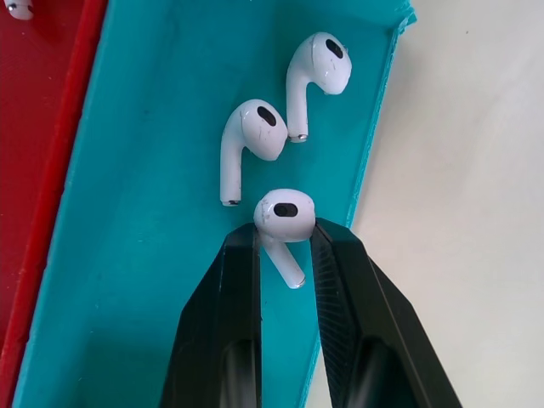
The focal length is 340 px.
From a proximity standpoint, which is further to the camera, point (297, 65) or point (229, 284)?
point (297, 65)

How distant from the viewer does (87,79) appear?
0.070m

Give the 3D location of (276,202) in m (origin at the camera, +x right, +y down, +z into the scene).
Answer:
(0.003, 0.000, 0.092)

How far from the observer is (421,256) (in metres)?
0.127

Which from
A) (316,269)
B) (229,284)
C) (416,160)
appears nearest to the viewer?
(229,284)

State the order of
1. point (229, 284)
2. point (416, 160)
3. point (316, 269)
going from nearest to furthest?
point (229, 284), point (316, 269), point (416, 160)

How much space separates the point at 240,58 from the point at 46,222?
71 mm

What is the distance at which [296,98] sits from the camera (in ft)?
0.338

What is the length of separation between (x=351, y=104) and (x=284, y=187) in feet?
0.118

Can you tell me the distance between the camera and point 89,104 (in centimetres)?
7.0

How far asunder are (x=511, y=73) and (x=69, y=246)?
6.33 inches

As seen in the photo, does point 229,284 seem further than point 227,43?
No

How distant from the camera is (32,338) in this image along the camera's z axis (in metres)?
0.075

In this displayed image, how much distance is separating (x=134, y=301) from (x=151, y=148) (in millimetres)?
49

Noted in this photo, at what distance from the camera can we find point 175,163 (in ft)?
0.334

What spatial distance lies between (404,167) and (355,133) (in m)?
0.027

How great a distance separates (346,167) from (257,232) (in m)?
0.041

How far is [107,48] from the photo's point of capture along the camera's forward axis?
7.1cm

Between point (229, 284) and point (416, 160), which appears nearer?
point (229, 284)

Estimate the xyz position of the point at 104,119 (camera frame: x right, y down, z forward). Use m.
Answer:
(-0.038, -0.019, 0.078)

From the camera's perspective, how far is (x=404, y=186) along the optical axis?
0.125 meters

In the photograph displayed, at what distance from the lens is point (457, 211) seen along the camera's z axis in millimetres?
128

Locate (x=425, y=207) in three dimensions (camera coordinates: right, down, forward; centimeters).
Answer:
(6.1, 0.2, 12.7)
